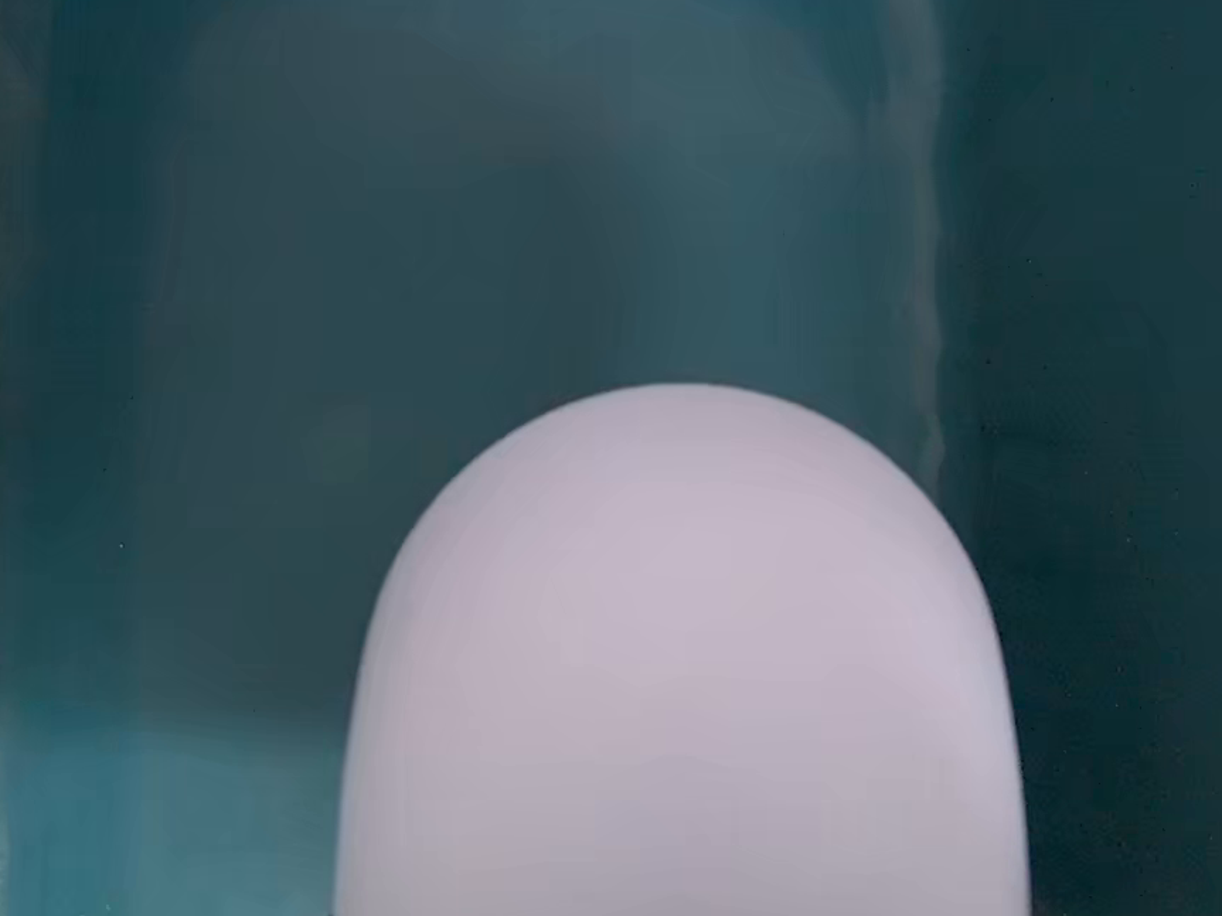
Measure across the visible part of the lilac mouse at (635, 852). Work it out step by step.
Actual size ≈ 5.1 cm
Endpoints: (339, 852), (1024, 852)
Apparent size = 1024 − 339 = 685 px
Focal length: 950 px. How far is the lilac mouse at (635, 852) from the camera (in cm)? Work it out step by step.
Distance = focal length × actual size / apparent size = 950 × 5.1 / 685 = 7.1 cm
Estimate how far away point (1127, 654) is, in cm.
10.2
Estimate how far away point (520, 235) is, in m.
0.14
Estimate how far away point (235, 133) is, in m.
0.14
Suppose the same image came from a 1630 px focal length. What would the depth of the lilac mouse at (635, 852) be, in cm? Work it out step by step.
Distance = focal length × actual size / apparent size = 1630 × 5.1 / 685 = 12.1 cm
